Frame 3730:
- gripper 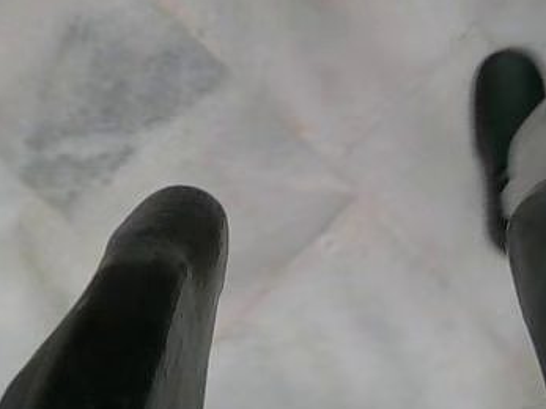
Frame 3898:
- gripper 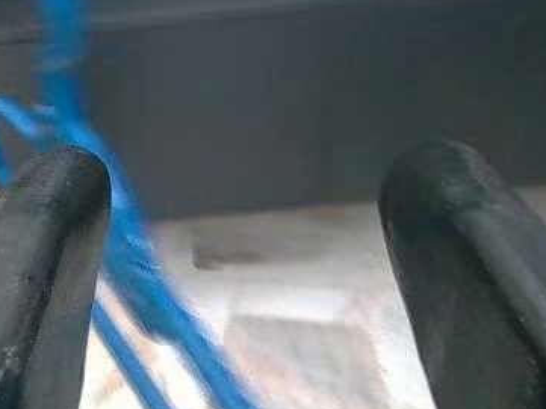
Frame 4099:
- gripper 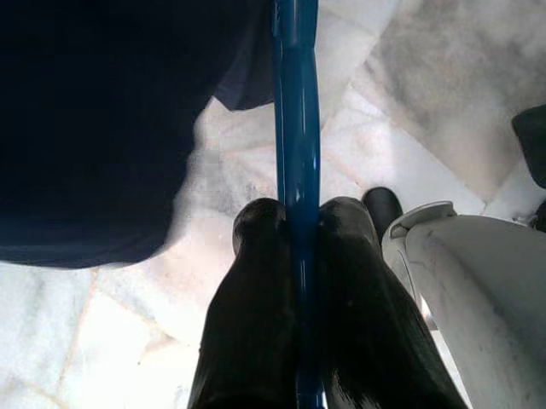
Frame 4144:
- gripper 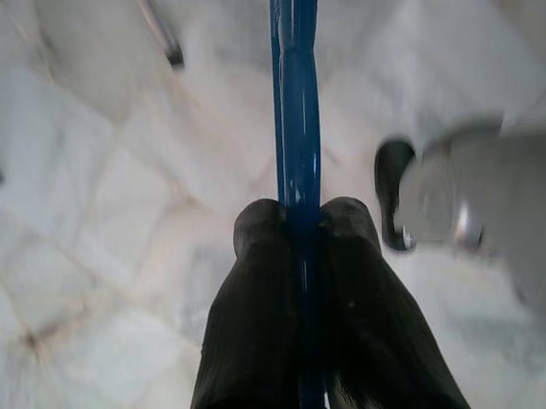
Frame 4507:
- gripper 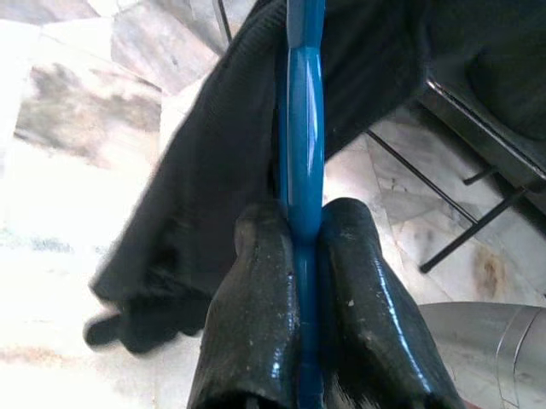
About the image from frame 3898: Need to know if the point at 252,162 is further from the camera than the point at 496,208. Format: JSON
{"answer": true}
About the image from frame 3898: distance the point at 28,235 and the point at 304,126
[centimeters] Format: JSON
{"answer_cm": 76.3}
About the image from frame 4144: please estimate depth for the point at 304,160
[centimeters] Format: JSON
{"answer_cm": 8.9}
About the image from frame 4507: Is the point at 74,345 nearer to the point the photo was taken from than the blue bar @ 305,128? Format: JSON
{"answer": false}
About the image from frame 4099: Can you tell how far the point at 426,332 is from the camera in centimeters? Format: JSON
{"answer_cm": 6.4}
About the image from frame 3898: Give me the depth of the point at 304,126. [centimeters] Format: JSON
{"answer_cm": 81.9}
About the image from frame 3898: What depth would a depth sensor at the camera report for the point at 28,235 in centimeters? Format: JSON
{"answer_cm": 6.8}
